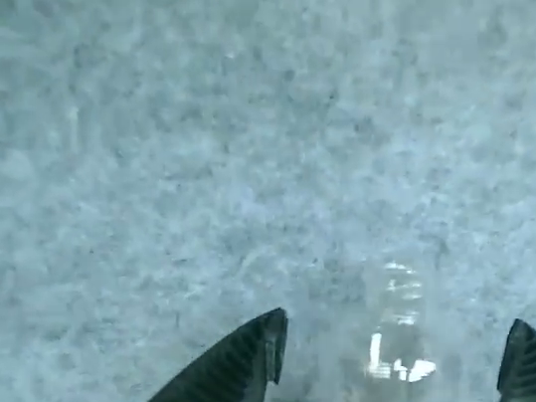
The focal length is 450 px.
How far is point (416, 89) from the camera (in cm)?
12.3
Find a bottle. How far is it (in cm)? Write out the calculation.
Position in the image: (394, 385)
Endpoints: (322, 368), (461, 368)
Size in pixels = 461 − 322 = 139 px
Physical size ≈ 4.6 cm
Depth = focal length × physical size ÷ size in pixels = 450 × 4.6 ÷ 139 = 14.9 cm
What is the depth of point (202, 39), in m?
0.119
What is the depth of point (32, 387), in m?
0.150
